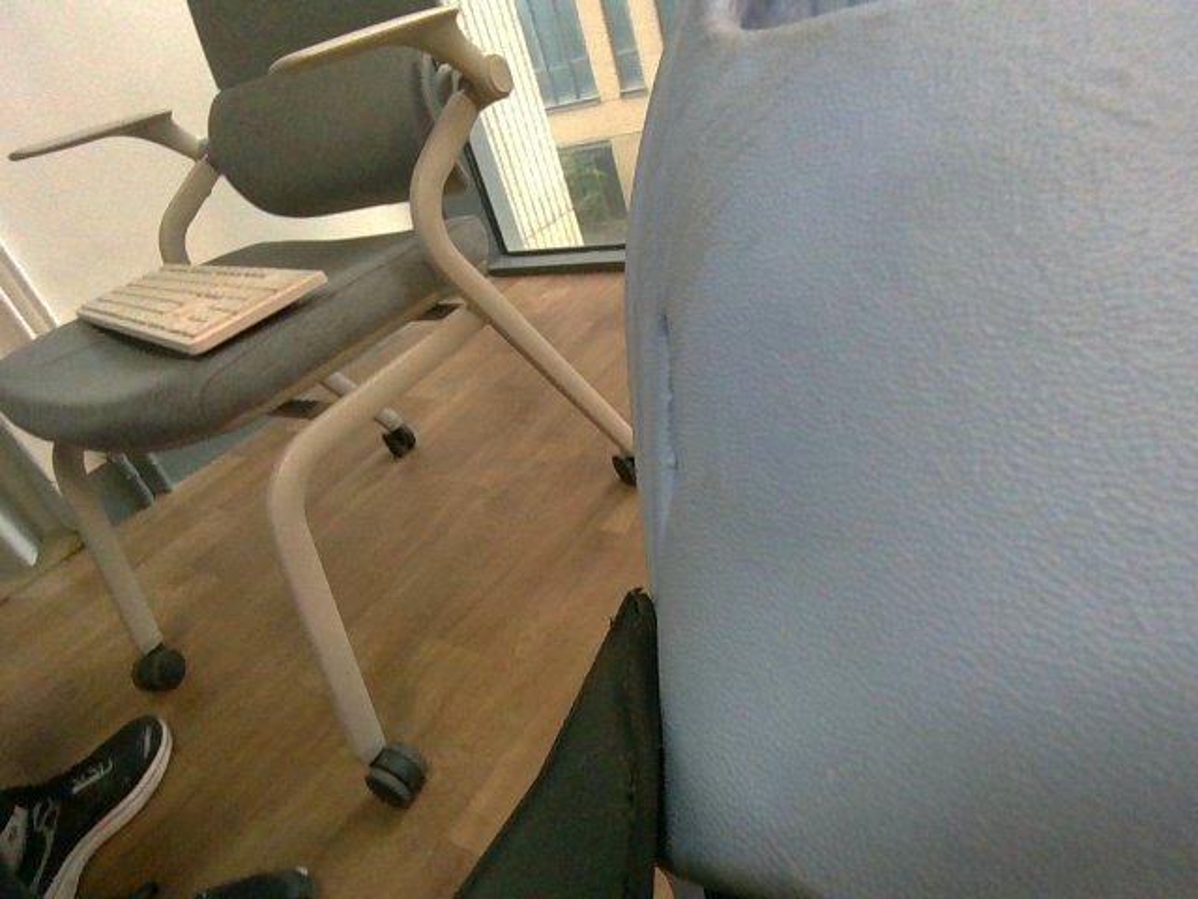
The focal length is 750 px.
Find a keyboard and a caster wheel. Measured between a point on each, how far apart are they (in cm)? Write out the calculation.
Keyboard: at (193, 319), depth ≈ 66.7 cm
Caster wheel: at (397, 768), depth ≈ 70.3 cm
Offset across the image ≈ 45.3 cm
Depth offset = 70.3 - 66.7 = 3.6 cm
Total distance = √(offset across the image² + depth offset²) = √(45.3² + 3.6²) = 45.4 cm
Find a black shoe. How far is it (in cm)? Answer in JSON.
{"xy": [81, 806], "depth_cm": 79.4}
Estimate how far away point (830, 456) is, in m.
0.06
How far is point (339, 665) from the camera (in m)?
0.69
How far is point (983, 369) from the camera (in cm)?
5.7
